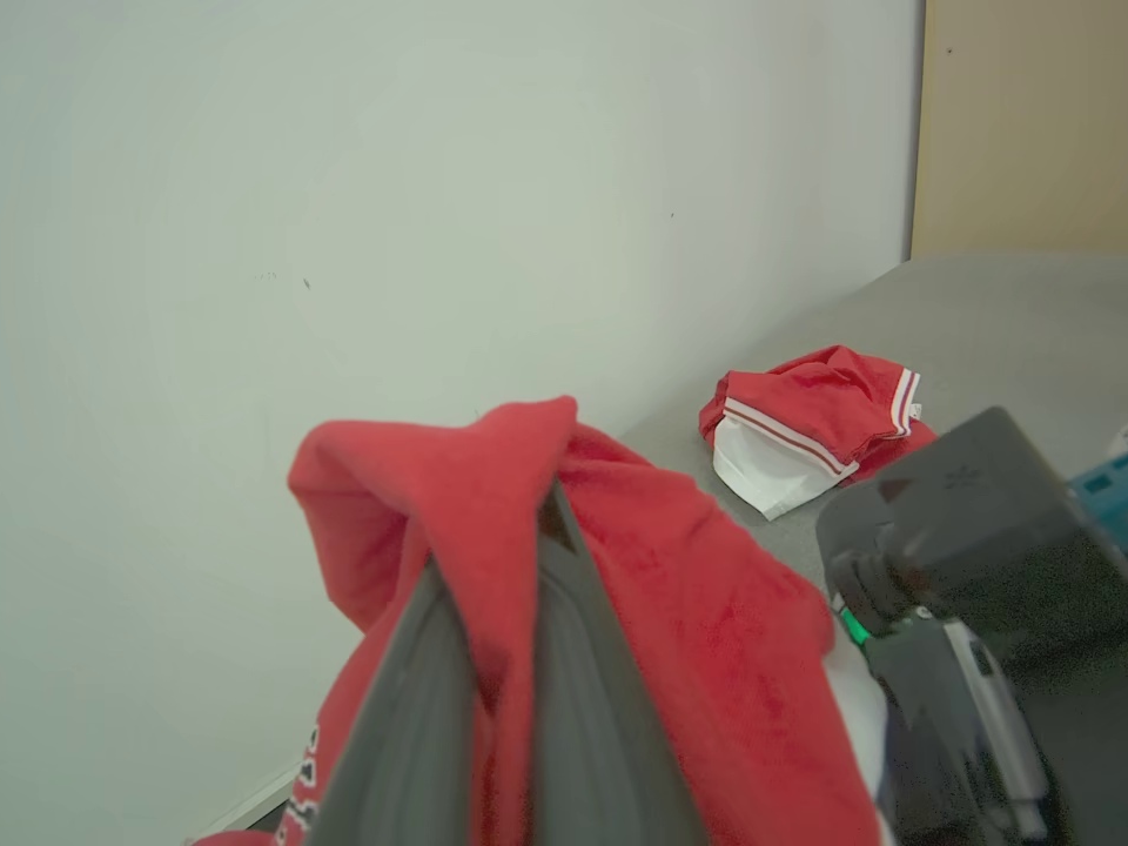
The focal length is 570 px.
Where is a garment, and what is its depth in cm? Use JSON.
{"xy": [810, 424], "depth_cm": 47.8}
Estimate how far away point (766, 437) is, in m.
0.512
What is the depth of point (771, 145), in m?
0.974
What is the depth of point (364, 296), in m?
0.603
